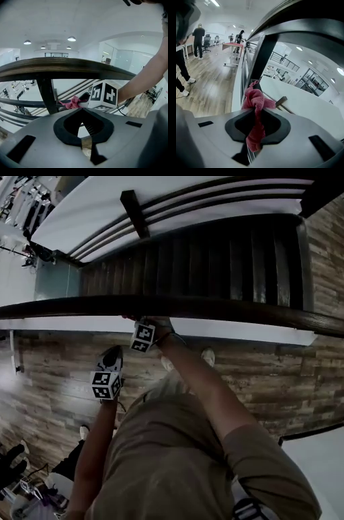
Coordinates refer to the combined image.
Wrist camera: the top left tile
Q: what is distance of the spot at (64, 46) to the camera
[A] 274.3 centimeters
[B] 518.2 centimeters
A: B
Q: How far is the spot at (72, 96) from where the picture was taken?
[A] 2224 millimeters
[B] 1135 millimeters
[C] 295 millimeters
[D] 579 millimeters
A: A
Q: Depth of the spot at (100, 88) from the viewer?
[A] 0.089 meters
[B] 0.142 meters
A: B
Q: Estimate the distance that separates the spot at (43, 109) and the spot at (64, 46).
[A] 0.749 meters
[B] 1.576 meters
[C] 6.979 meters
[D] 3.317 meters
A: C
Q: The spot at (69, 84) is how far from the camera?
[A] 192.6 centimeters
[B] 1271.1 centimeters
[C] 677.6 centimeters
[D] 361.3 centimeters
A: A
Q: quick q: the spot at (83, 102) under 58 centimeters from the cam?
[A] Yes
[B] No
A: A
